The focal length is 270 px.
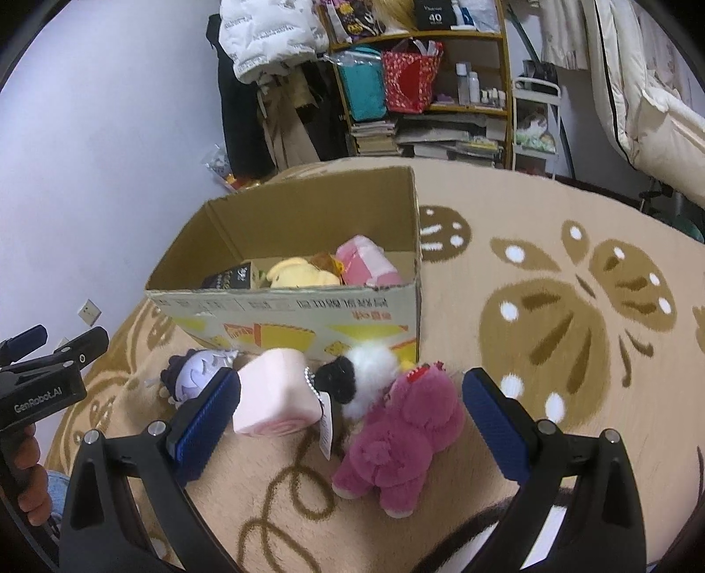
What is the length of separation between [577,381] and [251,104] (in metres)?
1.243

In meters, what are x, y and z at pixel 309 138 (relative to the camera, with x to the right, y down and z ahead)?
(-0.187, -0.681, 1.053)

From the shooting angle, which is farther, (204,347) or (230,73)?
(230,73)

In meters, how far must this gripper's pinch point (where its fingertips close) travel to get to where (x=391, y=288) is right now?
0.049

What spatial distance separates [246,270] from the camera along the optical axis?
0.861 ft

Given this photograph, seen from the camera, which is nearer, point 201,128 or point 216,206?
point 216,206

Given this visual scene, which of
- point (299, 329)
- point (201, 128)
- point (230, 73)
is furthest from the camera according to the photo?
point (201, 128)

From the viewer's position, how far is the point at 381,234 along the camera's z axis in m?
0.295

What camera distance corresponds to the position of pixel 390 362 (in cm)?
19.1

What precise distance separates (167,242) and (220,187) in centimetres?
38.1

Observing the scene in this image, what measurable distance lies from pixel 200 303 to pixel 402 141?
3.588ft

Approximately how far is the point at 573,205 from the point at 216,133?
138.3cm

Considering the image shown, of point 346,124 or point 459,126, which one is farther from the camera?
point 346,124

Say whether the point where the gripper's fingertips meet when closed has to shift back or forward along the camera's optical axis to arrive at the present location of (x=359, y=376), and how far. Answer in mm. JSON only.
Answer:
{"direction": "forward", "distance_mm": 55}

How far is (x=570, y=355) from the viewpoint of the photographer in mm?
187

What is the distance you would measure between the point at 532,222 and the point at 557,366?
0.210 metres

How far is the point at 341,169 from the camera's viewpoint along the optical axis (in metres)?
0.539

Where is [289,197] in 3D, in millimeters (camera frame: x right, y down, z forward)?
(-66, -101, 272)

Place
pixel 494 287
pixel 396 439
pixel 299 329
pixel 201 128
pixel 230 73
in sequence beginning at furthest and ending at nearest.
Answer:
1. pixel 201 128
2. pixel 230 73
3. pixel 494 287
4. pixel 299 329
5. pixel 396 439

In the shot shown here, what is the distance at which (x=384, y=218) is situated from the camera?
0.277 metres

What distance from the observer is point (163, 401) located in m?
0.239

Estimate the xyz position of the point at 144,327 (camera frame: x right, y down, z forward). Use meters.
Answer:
(-0.338, 0.056, 0.347)

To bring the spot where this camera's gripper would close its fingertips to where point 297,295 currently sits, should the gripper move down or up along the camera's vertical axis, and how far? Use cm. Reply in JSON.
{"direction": "up", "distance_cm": 3.4}

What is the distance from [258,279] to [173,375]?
135mm

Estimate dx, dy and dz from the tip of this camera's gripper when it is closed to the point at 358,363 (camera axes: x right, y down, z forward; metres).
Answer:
(0.003, 0.014, 0.059)

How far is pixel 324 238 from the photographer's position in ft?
1.025

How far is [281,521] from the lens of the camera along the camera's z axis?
154mm
